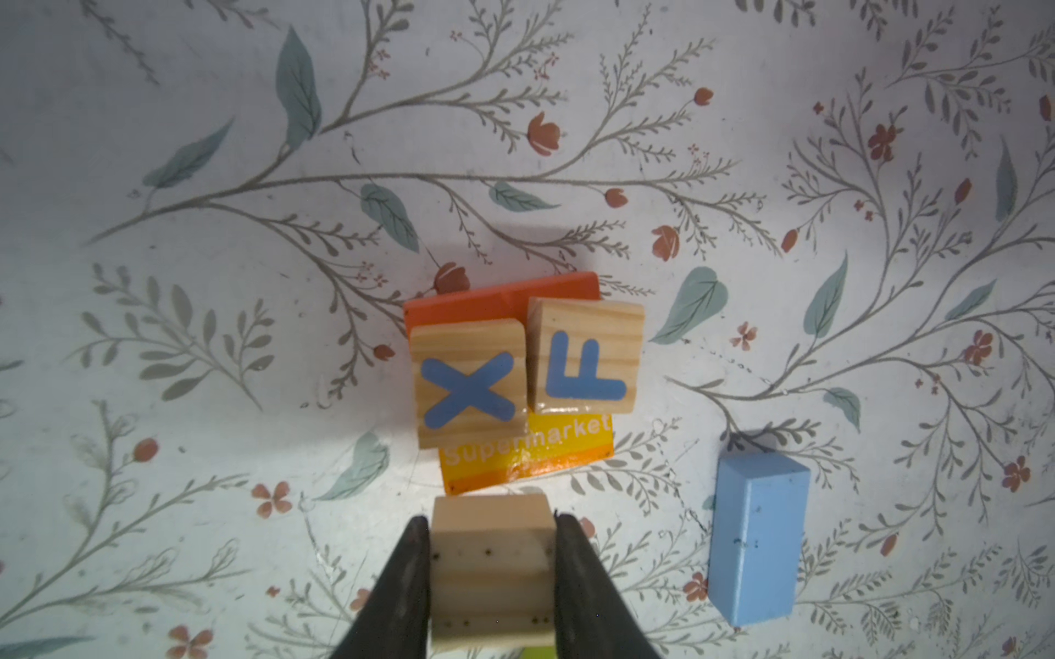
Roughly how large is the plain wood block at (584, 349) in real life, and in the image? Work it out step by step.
True size ≈ 2.9 cm
Opposite edges: (581, 413), (587, 301)
Size in the image = √((587 − 581)² + (413 − 301)²) = 112 px
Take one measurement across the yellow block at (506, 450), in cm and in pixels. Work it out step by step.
True size ≈ 5.7 cm
Opposite edges: (440, 466), (611, 426)
Size in the image = √((611 − 440)² + (466 − 426)²) = 176 px
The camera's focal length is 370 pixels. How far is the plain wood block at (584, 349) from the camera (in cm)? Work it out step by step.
Distance from the camera = focal length × true size / size in the image = 370 × 2.9 / 112 = 9.6 cm
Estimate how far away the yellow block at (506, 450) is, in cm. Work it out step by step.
Distance from the camera = focal length × true size / size in the image = 370 × 5.7 / 176 = 12.0 cm
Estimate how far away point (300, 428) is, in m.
0.120
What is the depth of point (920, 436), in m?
0.170
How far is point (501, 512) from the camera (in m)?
0.090
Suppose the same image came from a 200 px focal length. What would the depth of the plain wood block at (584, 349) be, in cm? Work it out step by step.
Distance from the camera = focal length × true size / size in the image = 200 × 2.9 / 112 = 5.2 cm
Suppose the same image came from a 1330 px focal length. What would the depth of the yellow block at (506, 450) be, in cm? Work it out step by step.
Distance from the camera = focal length × true size / size in the image = 1330 × 5.7 / 176 = 43.1 cm
